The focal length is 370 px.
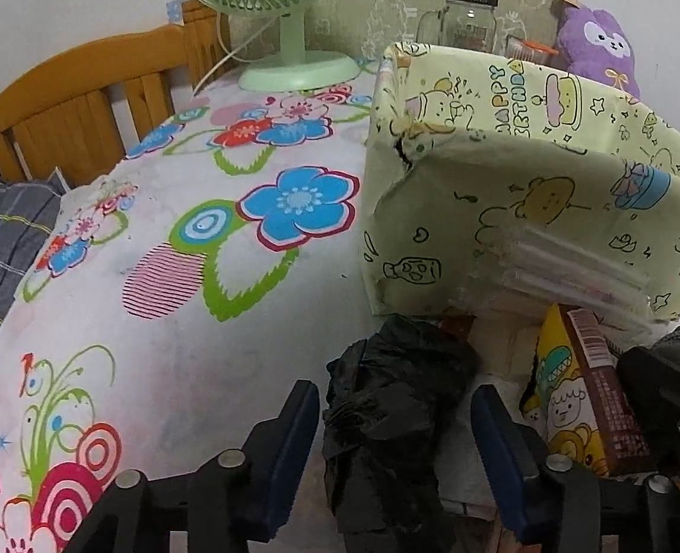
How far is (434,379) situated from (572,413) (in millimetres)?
49

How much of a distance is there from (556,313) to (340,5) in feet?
1.951

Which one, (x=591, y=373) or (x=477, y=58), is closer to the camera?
(x=591, y=373)

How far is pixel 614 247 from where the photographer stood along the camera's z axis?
0.411 ft

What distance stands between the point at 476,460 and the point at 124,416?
0.158 m

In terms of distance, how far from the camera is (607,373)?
0.091m

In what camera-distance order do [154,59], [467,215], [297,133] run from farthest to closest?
[154,59]
[297,133]
[467,215]

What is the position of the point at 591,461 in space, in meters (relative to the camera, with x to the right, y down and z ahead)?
(0.070, 0.053, 0.075)

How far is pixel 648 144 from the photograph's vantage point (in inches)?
6.81

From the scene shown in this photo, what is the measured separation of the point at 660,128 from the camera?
0.160m

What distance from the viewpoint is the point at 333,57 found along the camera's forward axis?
47.4 cm

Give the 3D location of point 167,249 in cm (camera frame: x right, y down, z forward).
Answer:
(-11.5, -1.9, 22.4)

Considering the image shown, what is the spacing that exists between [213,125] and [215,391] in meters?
0.312

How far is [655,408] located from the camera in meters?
0.071

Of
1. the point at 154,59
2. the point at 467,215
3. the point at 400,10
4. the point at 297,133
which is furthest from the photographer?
the point at 154,59

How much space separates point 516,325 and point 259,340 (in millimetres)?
120

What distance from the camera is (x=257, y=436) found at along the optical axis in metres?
0.086

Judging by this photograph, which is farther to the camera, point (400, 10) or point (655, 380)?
point (400, 10)

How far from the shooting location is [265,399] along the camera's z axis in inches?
6.03

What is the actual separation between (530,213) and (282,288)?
5.14 inches

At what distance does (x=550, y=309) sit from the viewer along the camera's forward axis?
127 mm

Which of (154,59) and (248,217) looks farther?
(154,59)

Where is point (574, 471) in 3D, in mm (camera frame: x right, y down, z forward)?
(51, 43, 60)
